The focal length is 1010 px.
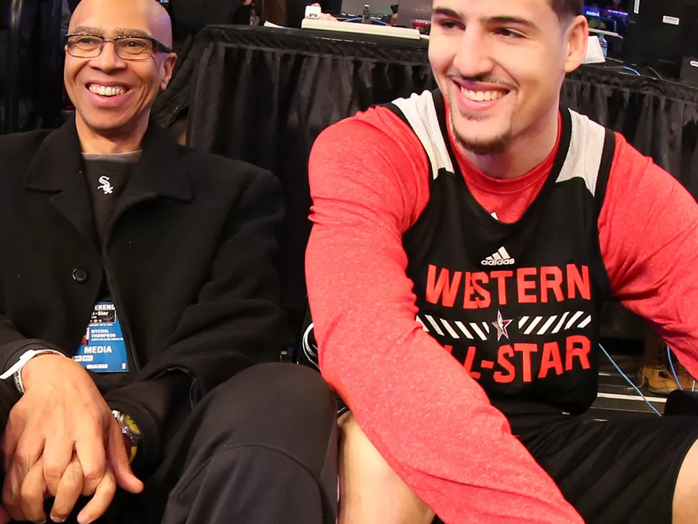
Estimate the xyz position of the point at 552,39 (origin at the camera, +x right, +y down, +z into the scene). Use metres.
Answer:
(0.30, -0.33, 1.50)

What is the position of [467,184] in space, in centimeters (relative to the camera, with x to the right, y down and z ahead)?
(18, -12, 154)

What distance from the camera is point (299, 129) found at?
9.83ft

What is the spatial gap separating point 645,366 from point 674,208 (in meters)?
1.95

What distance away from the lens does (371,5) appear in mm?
3998

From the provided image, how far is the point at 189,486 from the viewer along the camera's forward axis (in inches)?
47.3

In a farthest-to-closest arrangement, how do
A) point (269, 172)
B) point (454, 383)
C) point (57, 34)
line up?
point (57, 34), point (269, 172), point (454, 383)

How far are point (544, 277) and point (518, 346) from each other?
0.11 metres

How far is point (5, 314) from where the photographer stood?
164 centimetres

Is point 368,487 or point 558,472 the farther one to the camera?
point 558,472

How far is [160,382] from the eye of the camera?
4.99 feet

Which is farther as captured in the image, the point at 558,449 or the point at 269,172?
the point at 269,172

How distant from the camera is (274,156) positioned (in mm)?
3020

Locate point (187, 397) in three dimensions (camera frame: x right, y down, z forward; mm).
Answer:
(-251, 209, 1551)

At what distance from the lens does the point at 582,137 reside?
1.60 meters

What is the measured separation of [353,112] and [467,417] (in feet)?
6.03

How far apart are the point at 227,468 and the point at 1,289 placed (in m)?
0.67

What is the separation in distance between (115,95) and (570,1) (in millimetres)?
802

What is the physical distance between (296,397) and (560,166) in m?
0.61

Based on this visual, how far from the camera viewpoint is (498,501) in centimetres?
116

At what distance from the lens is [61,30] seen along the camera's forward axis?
161 inches

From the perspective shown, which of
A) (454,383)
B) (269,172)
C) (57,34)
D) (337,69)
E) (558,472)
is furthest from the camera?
(57,34)

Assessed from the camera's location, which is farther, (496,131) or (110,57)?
(110,57)
